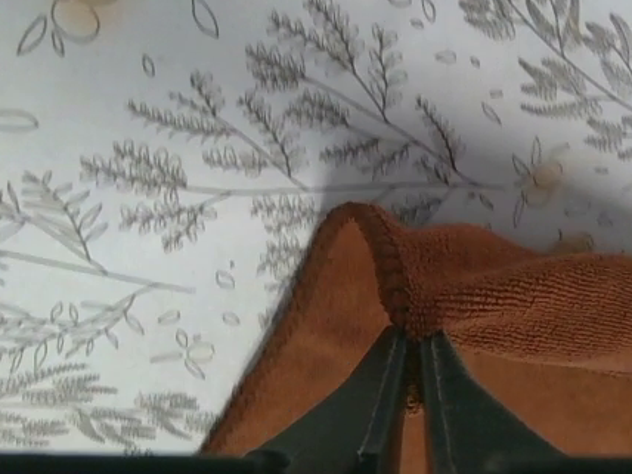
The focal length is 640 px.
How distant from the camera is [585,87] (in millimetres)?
186

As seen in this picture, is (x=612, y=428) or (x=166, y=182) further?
(x=612, y=428)

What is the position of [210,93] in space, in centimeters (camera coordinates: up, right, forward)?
(3.5, -2.5, 16.5)

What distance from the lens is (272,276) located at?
20.0cm

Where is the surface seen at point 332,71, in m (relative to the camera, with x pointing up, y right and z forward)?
(0.043, 0.005, 0.168)

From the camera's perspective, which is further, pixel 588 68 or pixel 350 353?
pixel 350 353

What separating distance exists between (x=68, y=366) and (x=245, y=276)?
0.193ft

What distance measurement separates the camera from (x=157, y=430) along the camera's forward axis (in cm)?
22.7

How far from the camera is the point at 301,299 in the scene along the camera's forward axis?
20.4 cm

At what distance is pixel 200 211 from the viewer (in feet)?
0.601

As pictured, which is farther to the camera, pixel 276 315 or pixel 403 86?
pixel 276 315

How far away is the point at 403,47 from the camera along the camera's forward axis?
16.8cm

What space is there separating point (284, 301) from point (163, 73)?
0.080m

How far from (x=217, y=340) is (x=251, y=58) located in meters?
0.092

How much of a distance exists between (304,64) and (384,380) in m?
0.093

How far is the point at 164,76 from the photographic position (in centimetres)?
16.1

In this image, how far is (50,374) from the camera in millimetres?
203
